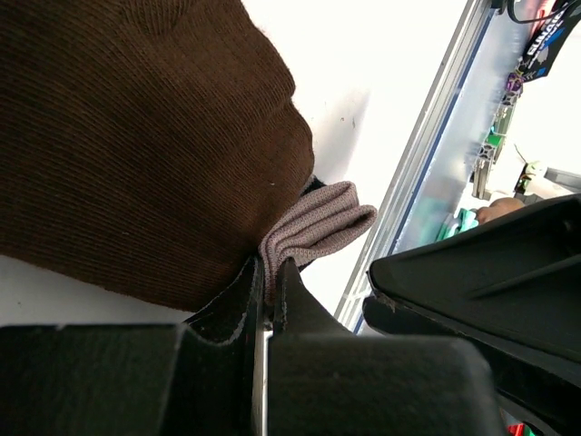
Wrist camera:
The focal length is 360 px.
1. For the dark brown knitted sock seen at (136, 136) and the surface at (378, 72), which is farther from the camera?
The surface at (378, 72).
